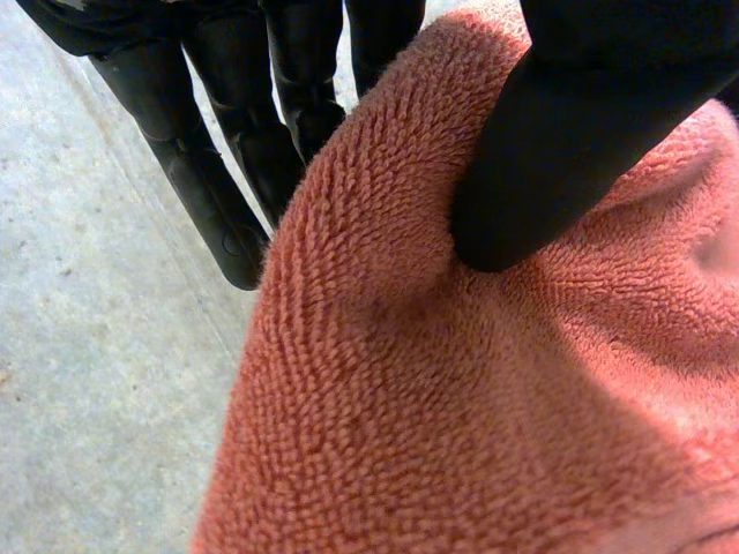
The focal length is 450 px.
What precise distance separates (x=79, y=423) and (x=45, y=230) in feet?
0.814

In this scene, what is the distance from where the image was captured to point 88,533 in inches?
21.47

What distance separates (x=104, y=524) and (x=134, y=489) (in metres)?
0.047

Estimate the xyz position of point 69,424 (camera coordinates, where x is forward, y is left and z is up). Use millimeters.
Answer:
(554, 371, -177)

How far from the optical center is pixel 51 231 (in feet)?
1.893

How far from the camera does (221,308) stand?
65.7 cm

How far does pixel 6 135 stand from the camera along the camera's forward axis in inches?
22.49

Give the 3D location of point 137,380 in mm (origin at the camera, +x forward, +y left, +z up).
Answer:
(594, 307, -131)

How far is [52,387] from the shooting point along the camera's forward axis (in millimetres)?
552

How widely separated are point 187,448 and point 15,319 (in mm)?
265

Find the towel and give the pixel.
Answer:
(463,381)

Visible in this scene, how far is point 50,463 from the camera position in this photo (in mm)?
539

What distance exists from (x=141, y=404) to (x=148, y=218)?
0.831 feet

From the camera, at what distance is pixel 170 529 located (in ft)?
1.917

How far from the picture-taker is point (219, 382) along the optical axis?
0.640 meters
